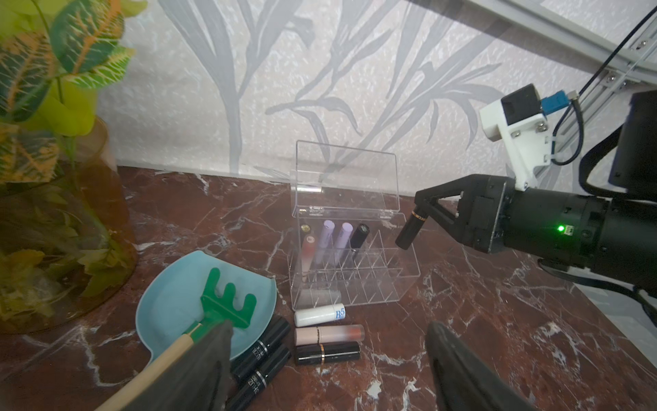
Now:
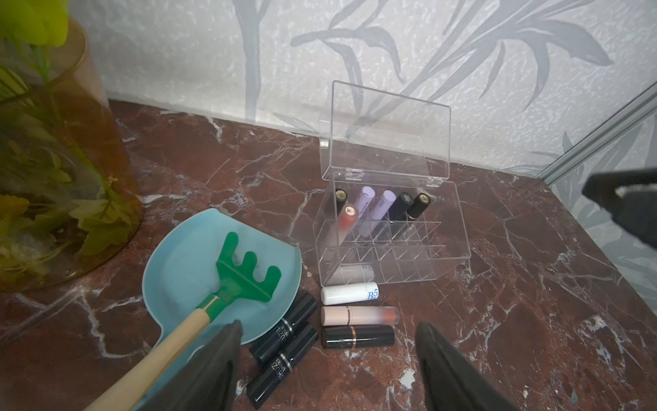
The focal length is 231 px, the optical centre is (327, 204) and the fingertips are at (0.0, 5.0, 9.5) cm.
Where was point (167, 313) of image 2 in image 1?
[156, 343]
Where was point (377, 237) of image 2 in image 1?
[344, 265]
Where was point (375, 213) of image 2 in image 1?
[338, 243]
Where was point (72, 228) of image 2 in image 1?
[78, 274]
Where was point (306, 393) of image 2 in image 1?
[280, 407]
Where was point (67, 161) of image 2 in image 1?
[76, 219]
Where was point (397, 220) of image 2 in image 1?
[358, 247]
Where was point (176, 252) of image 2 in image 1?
[165, 290]
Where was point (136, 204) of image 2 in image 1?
[132, 251]
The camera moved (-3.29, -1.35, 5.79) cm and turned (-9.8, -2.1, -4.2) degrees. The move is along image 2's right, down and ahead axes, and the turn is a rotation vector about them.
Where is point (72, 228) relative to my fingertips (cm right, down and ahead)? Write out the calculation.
In image 1: (78, 274)
Lens distortion: small
With the camera's turn undone = (78, 274) rotated by (9.8, 2.1, 4.2) degrees = (100, 214)
Shift in x = 100 - 72 = 28 px
Pixels from centre = 100 - 327 = -227 px
Depth = (focal length × move right - pixels from centre × move ahead) / shift = (231 × (-3.29) - (-227) × 5.79) / 28 = (-759.99 - (-1314.33)) / 28 = 554.34 / 28 = 19.8 cm
Right of the camera ≈ -22.0 cm
Down from the camera ≈ 2.0 cm
From the fingertips = (right, down, depth) - fingertips = (-22.0, 2.0, 19.8) - (0.0, 5.0, 9.5) = (-22.0, -3.0, 10.3) cm
Would closing now pinch that exact spot? no
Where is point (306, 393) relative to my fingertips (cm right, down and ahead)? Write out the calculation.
In image 1: (280, 407)
Lens distortion: small
With the camera's turn undone = (280, 407) rotated by (9.8, 2.1, 4.2) degrees = (282, 342)
Shift in y = 342 - 393 = -51 px
Pixels from centre = 342 - 204 = 138 px
Depth = (focal length × move down - pixels from centre × move ahead) / shift = (231 × (-1.35) - 138 × 5.79) / (-51) = (-311.85 - 799.02) / (-51) = -1110.87 / (-51) = 21.8 cm
Right of the camera ≈ -2.0 cm
Down from the camera ≈ 16.8 cm
From the fingertips = (right, down, depth) - fingertips = (-2.0, 16.8, 21.8) - (0.0, 5.0, 9.5) = (-2.0, 11.8, 12.3) cm
Would closing now pinch that exact spot? no
